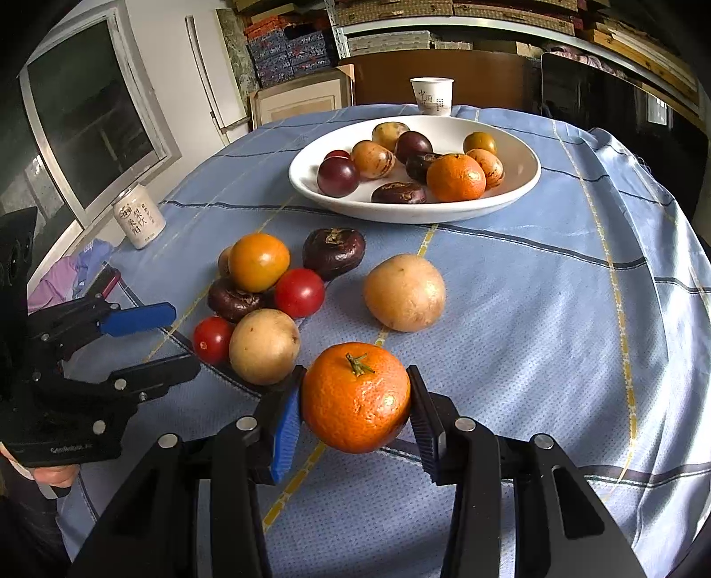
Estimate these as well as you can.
In camera coordinates, point (503, 102) has a depth of 81.9 cm.
The distance separating point (541, 265) and point (507, 102) is roughly 117.4 cm.
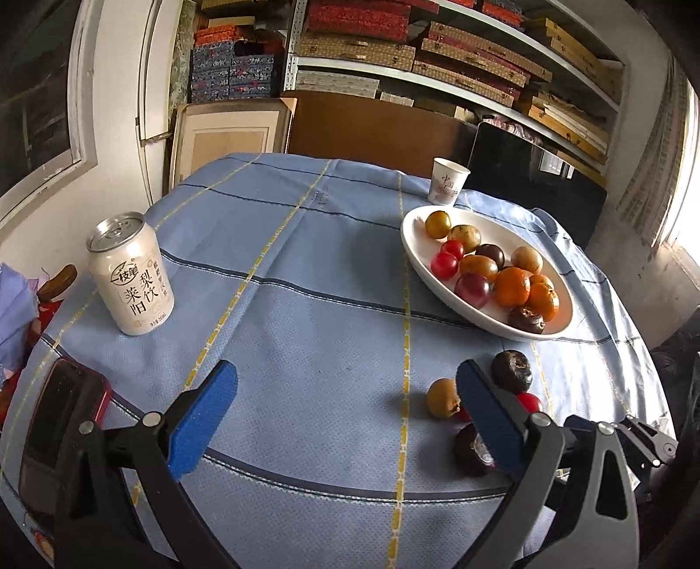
In camera coordinates, point (427, 321) has a depth of 25.1 cm.
The distance separating point (275, 158) and point (427, 321) is roughly 49.5 cm.
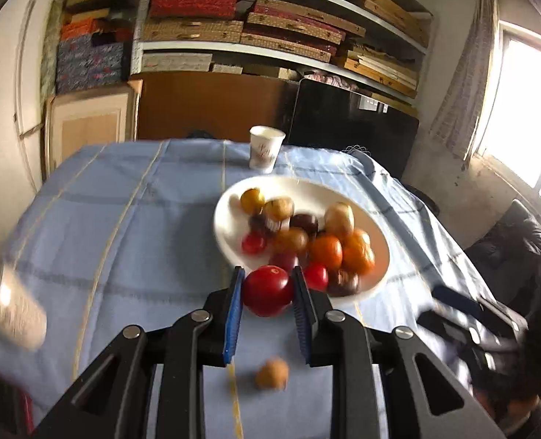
In camera coordinates, point (156, 105) has a depth of 100.4 cm.
The distance separating point (156, 105) and point (209, 336) is roughly 129.0 cm.
